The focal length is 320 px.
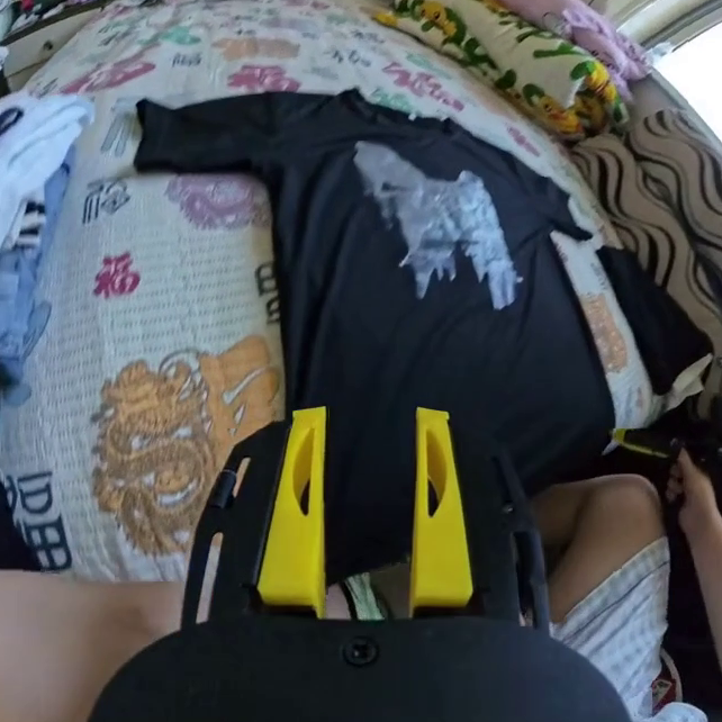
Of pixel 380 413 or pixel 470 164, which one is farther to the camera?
pixel 470 164

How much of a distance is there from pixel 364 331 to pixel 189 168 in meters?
0.277

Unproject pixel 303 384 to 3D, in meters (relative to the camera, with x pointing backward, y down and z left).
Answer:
(-0.269, 0.019, 0.050)

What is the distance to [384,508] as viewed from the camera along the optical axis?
264mm

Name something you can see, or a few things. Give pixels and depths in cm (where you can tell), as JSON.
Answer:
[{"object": "quilted cream bedspread", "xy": [162, 303], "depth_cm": 25.6}, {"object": "yellow-and-green floral pillow", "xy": [511, 55]}]

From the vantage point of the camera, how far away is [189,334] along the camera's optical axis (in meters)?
0.258

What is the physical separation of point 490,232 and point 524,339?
17.3cm

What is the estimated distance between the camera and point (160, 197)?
11.12 inches

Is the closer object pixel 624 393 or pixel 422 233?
pixel 422 233

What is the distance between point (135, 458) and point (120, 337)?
105 millimetres

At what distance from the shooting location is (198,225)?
29.0 cm

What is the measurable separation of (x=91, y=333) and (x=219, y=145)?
0.255m

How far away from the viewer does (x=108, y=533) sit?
0.176 metres

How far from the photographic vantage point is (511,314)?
39.8 centimetres

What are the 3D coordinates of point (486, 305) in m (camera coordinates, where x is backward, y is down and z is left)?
(-0.383, -0.073, -0.158)

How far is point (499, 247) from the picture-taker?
435 mm

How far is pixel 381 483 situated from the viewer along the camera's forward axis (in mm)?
271

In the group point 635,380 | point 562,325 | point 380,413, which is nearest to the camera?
point 380,413
